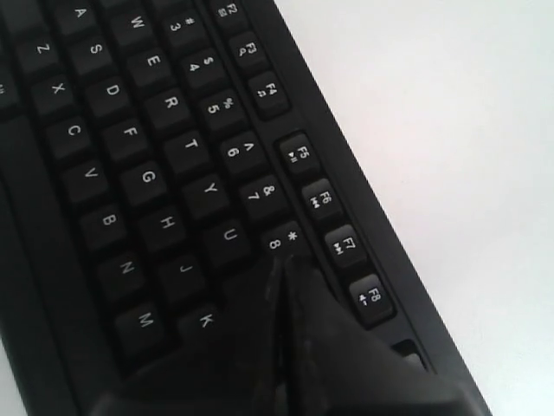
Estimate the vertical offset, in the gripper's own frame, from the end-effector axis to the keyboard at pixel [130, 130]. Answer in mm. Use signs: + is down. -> -38
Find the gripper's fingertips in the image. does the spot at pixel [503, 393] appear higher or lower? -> lower
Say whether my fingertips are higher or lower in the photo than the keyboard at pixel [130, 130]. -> lower
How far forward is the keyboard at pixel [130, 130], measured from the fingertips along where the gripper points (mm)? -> 62
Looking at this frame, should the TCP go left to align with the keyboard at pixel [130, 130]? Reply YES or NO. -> YES
